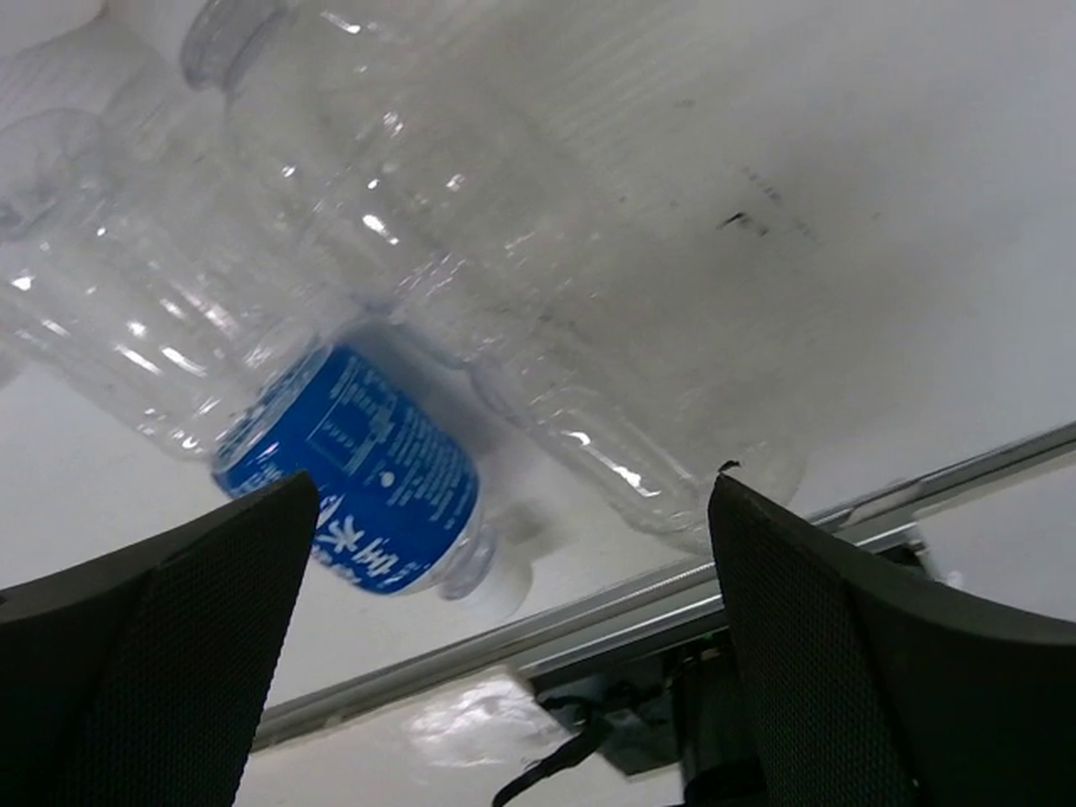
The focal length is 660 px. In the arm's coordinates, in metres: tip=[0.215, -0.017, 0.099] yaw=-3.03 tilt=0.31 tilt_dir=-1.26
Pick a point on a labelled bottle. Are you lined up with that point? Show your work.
Labelled bottle: pixel (147, 311)
Where the gripper would land: (538, 315)
Gap right in the image ≈ -0.140 m
Gap up in the image ≈ -0.003 m
Image right, in the arm's axes = (cos(yaw), sin(yaw)) = (cos(-3.03), sin(-3.03)) = (-0.994, -0.111)
Image up, in the arm's axes = (-sin(yaw), cos(yaw)) = (0.111, -0.994)
Move = gap right × image right + gap up × image up = -0.140 × (-0.994, -0.111) + (-0.003) × (0.111, -0.994) = (0.139, 0.019) m
New position = tip + move = (0.215, -0.017) + (0.139, 0.019) = (0.354, 0.002) m
Distance to move = √(0.139² + 0.019²) = 0.140 m
Lined up (within 0.02 m)? 0.140 ≥ 0.02, so no
